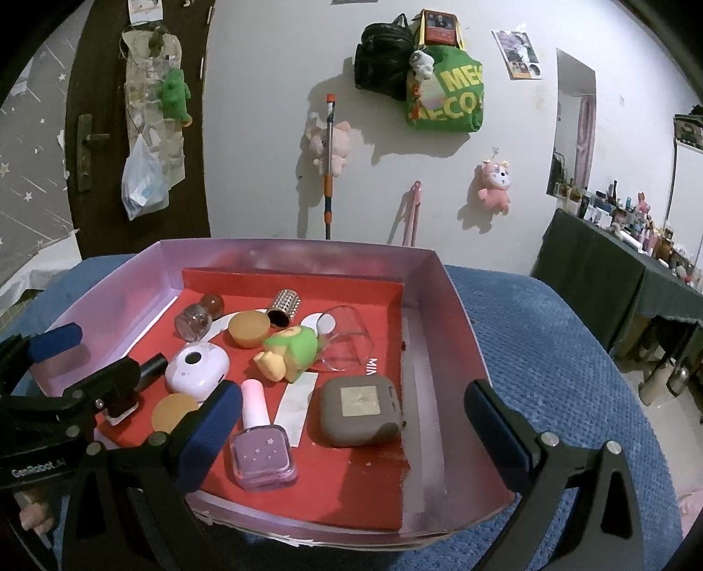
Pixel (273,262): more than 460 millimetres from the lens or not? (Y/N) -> N.
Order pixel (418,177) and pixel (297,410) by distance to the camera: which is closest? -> In this photo, of pixel (418,177) and pixel (297,410), the one closer to the camera is pixel (297,410).
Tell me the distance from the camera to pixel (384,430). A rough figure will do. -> Pixel (384,430) appears at a camera distance of 143 millimetres.
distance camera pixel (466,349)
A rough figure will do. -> The z-distance from the camera to pixel (466,349) is 144 millimetres.
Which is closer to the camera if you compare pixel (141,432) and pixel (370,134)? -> Checking pixel (141,432) against pixel (370,134), the one with less depth is pixel (141,432).
